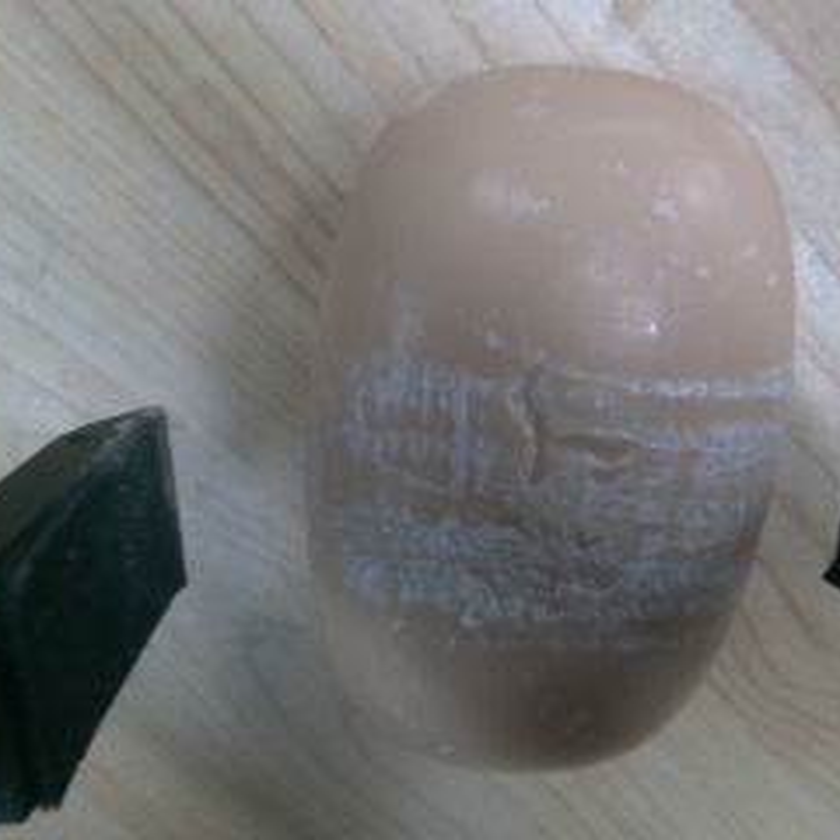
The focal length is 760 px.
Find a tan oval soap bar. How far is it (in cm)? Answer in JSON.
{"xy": [558, 341], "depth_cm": 7.0}
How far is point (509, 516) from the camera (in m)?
0.07
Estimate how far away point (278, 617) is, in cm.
12.1
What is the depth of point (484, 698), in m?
0.08
